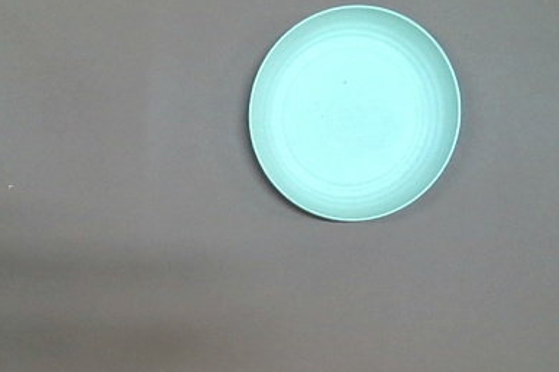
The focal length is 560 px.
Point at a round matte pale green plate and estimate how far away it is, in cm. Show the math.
Location: (355, 94)
Endpoints: (354, 6), (354, 220)
Apparent size = 220 - 6 = 214 px
True size ≈ 22.3 cm
Depth = focal length × true size / apparent size = 560 × 22.3 / 214 = 58.4 cm
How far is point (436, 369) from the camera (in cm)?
64.3
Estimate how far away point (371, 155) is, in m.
0.61
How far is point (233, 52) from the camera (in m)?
0.61
